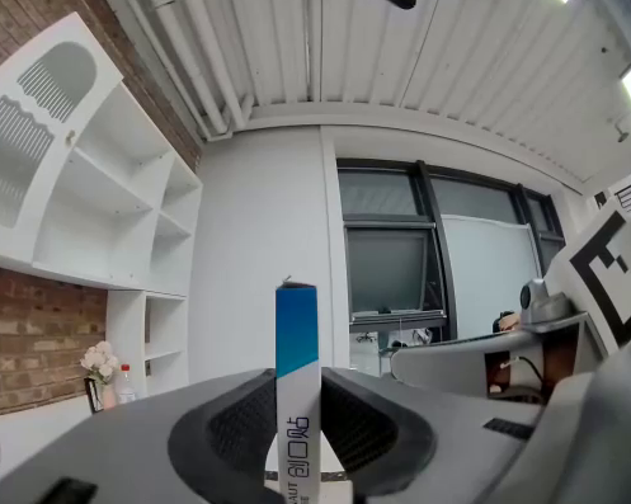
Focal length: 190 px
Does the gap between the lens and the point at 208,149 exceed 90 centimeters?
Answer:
yes
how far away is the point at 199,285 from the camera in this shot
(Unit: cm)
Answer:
117.4 centimeters
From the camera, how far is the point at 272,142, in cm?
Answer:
159.7 centimeters
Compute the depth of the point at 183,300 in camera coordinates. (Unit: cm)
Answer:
82.6 centimeters
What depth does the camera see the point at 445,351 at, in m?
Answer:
0.100 meters
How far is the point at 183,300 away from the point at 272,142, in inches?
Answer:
58.5 inches
